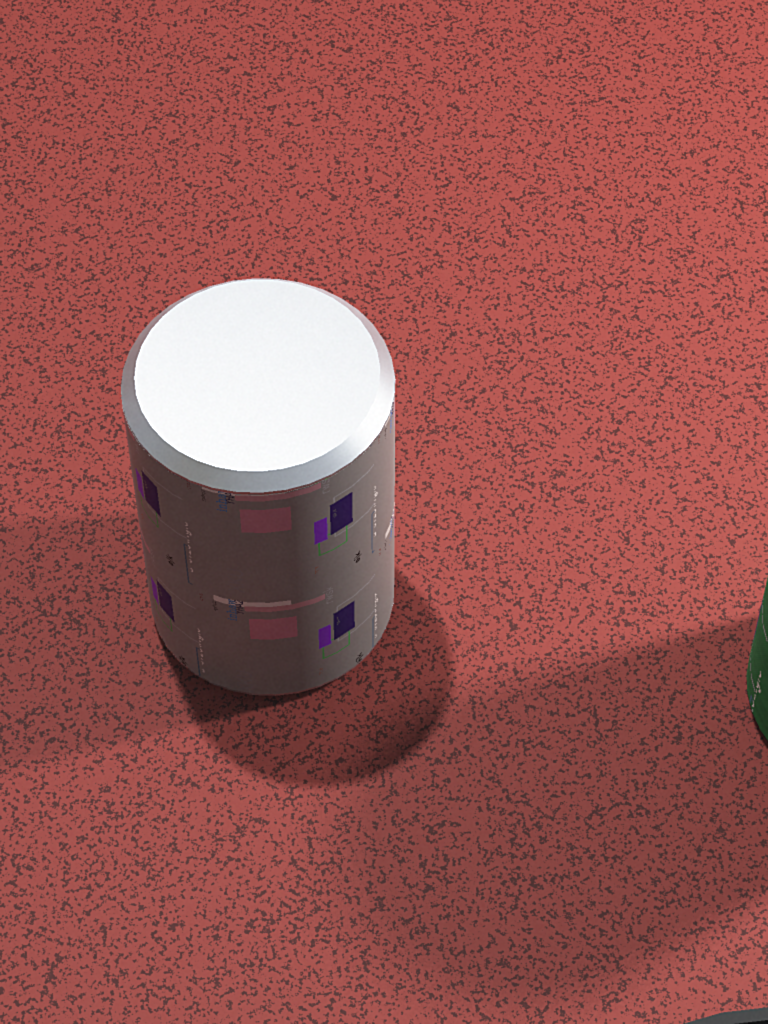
The depth of the can seen at (264, 482) is 63.3 centimeters.
The distance between the lens and the point at (721, 998) is 66.4 centimeters.
The actual distance between the point at (164, 343) and the can seen at (264, 482) is close to 5.3 centimeters.
Ranking the point at (380, 443) and the point at (54, 534) by depth, the farther comes out as the point at (54, 534).
The distance from the camera to the point at (164, 343) is 65.7 centimeters.
